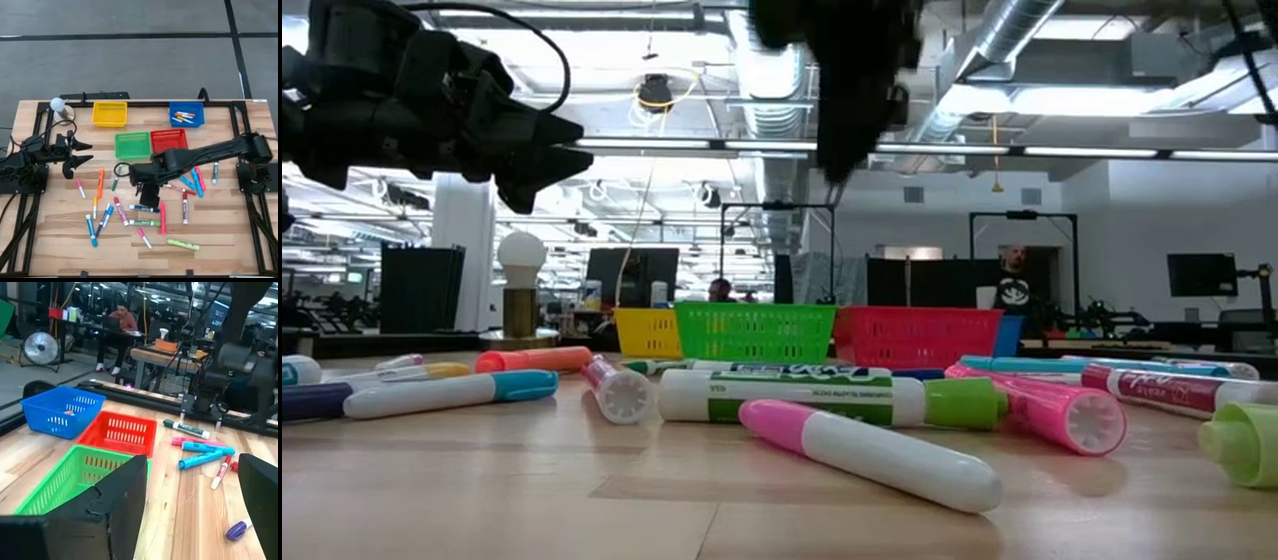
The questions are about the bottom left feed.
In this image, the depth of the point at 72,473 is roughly 0.36m.
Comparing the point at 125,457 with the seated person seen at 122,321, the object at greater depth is the seated person seen at 122,321.
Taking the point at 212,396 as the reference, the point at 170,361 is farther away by 1.18m.
